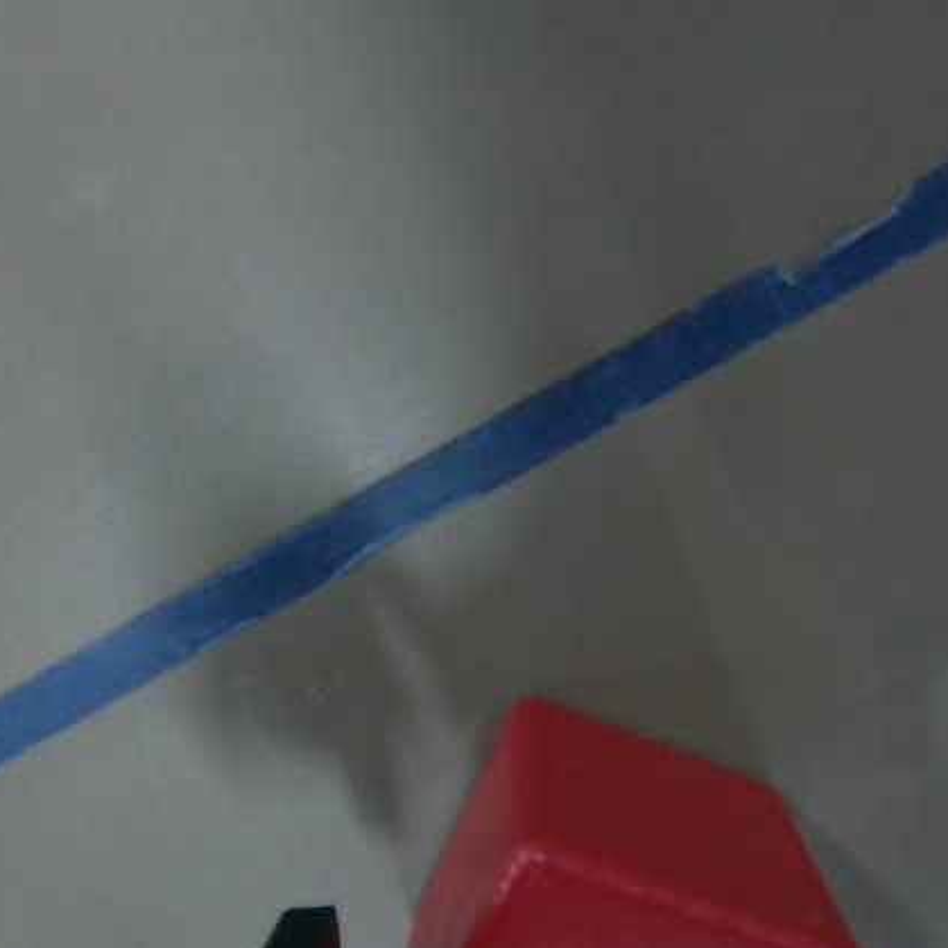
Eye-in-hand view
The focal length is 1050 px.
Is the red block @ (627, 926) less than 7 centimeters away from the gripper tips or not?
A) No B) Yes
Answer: B
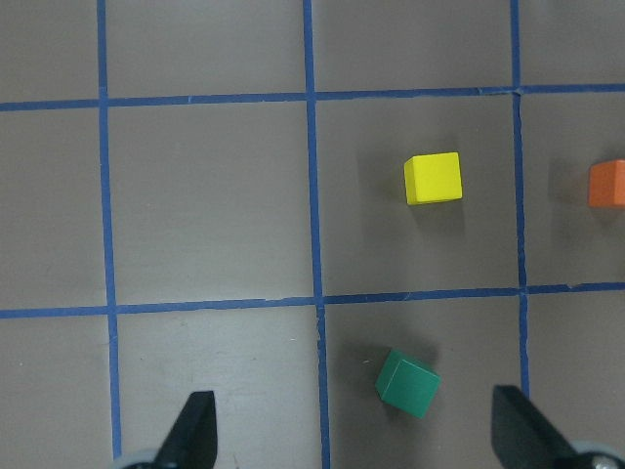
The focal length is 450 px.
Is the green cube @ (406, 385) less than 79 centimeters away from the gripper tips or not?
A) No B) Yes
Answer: B
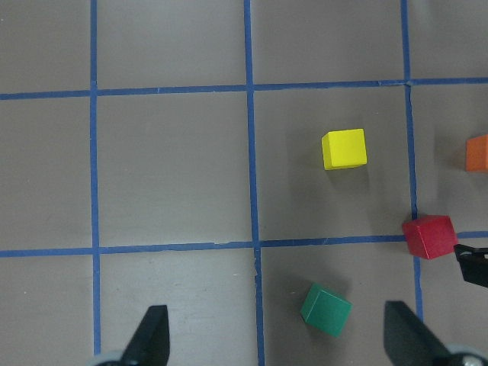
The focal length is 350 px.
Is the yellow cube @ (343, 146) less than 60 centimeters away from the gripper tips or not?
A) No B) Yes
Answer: B
